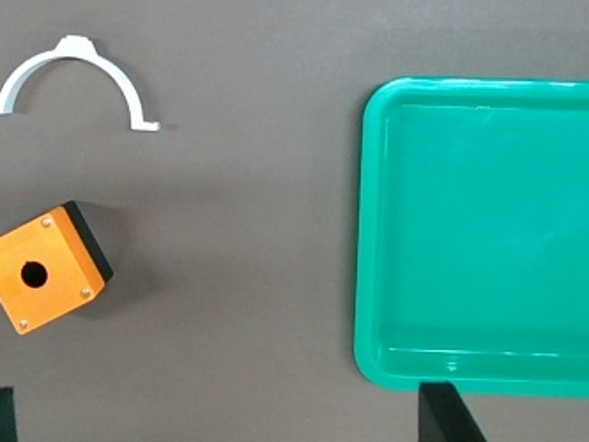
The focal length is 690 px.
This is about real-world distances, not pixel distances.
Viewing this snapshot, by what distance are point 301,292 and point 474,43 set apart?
0.259 meters

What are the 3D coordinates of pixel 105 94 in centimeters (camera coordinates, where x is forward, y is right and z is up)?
(57.2, -16.2, 10.8)

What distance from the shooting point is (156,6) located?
55.7cm

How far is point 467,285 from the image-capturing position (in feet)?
1.996

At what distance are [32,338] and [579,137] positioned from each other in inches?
19.98

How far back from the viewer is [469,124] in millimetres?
579

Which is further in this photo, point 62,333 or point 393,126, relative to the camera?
point 62,333

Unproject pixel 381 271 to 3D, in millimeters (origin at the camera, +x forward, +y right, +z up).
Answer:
(599, 73, -42)

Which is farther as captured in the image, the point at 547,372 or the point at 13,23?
the point at 547,372

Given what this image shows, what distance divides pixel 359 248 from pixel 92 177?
0.237 metres

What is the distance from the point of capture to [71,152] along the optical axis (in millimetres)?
582

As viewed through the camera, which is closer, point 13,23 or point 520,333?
point 13,23

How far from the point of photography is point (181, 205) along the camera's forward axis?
1.946ft

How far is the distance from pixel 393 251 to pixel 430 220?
0.042 metres

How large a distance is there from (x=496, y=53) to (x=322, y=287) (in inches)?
9.74

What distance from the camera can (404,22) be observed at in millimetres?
562

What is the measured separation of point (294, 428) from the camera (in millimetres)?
636

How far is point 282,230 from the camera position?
1.964ft

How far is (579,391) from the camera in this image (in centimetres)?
59.9

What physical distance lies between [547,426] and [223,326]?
300 millimetres

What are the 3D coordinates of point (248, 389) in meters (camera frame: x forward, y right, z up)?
(0.628, -0.042, -0.149)
